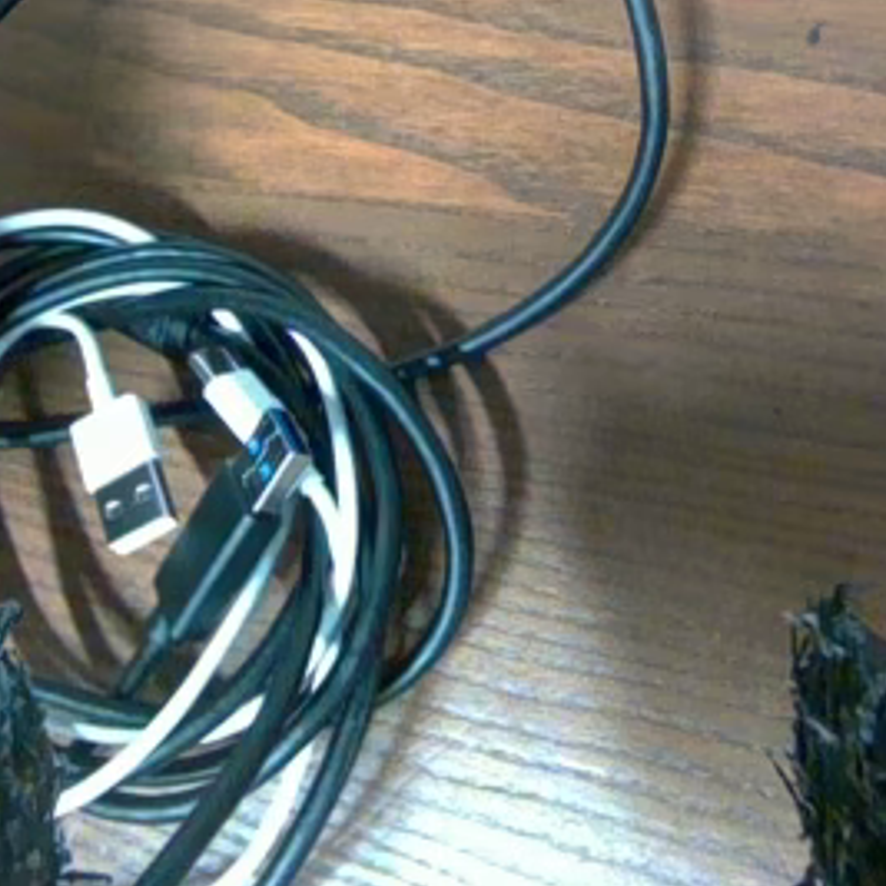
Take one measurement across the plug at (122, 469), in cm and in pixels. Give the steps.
Real size ≈ 2.6 cm
Endpoints: (105, 405), (143, 546)
Size in the image = √((143 − 105)² + (546 − 405)²) = 146 px
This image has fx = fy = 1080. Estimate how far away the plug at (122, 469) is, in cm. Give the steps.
Distance = focal length × real size / size in the image = 1080 × 2.6 / 146 = 19.2 cm
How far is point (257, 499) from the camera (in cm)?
17.1
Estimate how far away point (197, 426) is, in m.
0.208
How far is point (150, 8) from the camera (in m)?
0.242
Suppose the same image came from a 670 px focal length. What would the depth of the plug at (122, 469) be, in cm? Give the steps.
Distance = focal length × real size / size in the image = 670 × 2.6 / 146 = 11.9 cm
